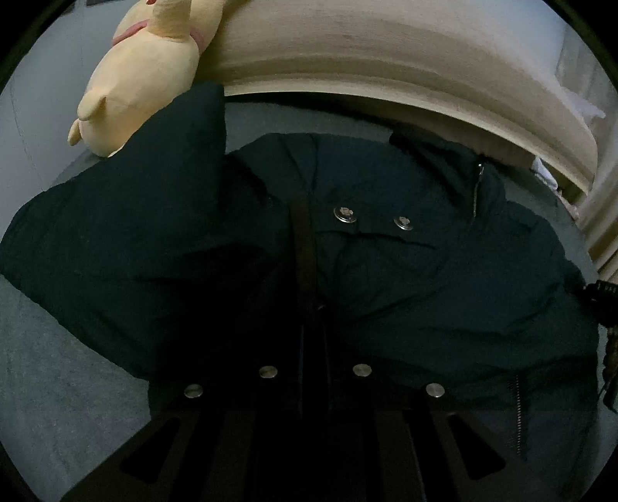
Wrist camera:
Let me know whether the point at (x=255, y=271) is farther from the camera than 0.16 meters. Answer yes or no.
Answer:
no
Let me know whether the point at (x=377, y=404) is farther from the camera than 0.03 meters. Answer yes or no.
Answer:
yes
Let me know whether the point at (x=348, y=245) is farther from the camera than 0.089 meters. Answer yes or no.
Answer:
yes
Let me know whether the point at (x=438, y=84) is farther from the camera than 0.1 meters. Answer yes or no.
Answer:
yes
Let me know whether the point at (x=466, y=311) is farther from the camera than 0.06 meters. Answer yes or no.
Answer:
yes
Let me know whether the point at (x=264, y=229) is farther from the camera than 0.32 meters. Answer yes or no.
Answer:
no
